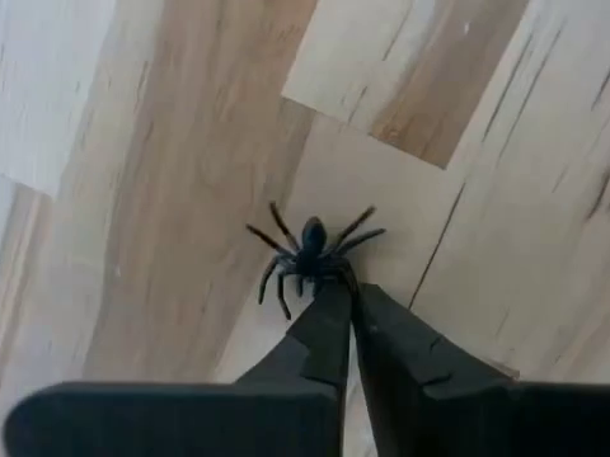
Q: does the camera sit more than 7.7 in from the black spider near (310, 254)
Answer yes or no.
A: no
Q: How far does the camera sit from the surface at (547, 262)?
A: 8.9 cm
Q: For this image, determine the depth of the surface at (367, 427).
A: 10.5 cm
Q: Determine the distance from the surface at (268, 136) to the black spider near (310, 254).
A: 2.8 cm
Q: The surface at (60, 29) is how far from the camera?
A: 9.0 cm
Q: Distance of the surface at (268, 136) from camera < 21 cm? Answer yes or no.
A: yes
